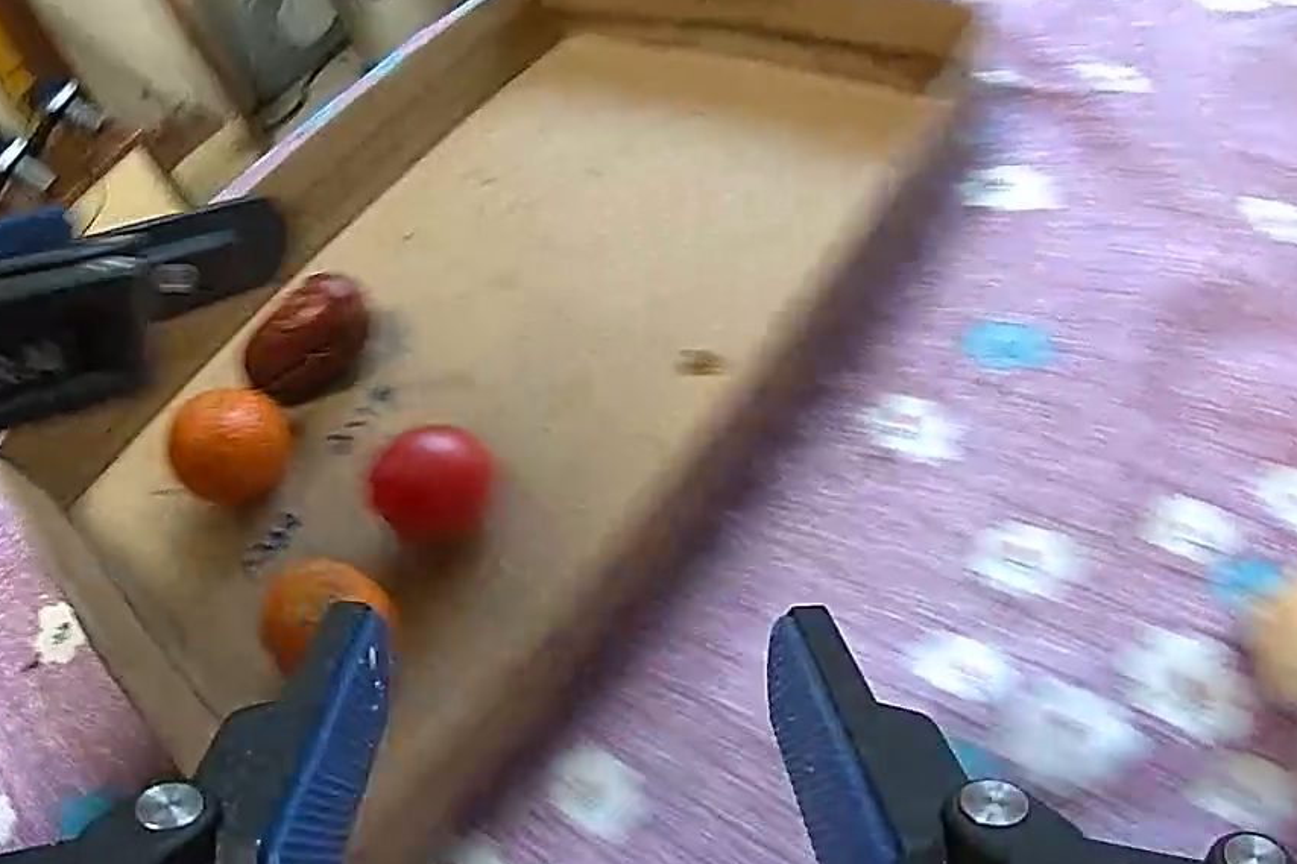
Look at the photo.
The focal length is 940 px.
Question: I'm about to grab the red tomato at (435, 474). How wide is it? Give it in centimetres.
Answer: 3.0 centimeters

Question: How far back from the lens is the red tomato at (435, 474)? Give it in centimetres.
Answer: 22.1 centimeters

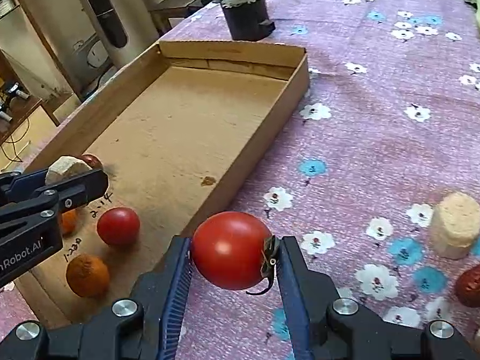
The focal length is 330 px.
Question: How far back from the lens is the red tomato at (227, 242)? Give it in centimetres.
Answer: 11.0 centimeters

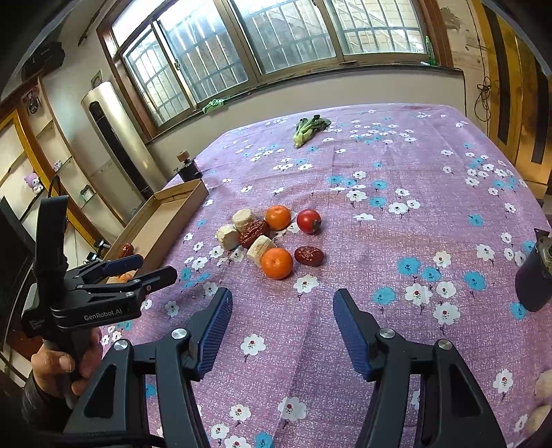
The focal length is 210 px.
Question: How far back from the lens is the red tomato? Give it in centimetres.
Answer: 24.7 centimeters

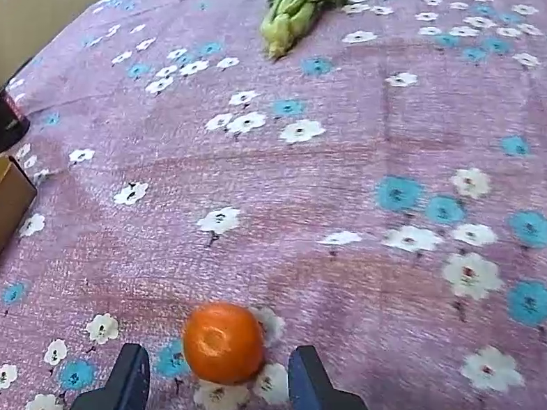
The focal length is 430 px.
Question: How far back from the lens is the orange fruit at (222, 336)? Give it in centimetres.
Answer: 16.8 centimeters

